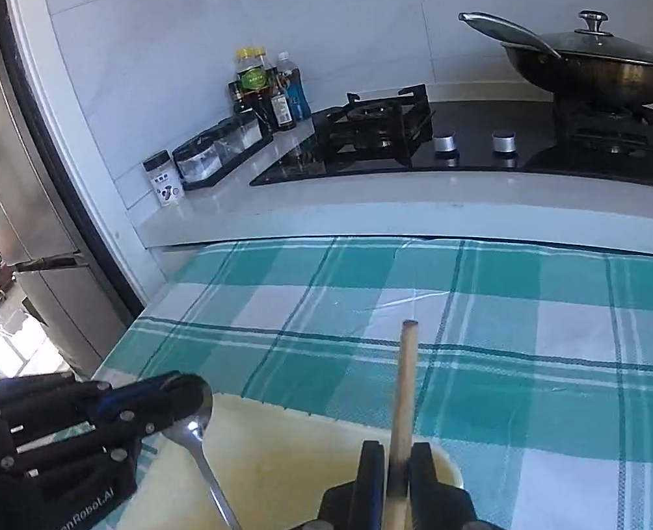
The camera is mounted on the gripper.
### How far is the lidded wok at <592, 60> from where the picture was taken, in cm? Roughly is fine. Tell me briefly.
Somewhere near 41 cm.

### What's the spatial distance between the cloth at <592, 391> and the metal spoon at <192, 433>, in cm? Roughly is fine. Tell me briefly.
30 cm or so.

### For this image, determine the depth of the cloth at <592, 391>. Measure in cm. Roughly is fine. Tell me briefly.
Looks like 26 cm.

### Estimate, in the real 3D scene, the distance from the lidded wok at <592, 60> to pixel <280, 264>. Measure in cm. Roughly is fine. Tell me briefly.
52 cm or so.

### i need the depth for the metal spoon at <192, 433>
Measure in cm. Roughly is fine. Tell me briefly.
The metal spoon at <192, 433> sits about 18 cm away.

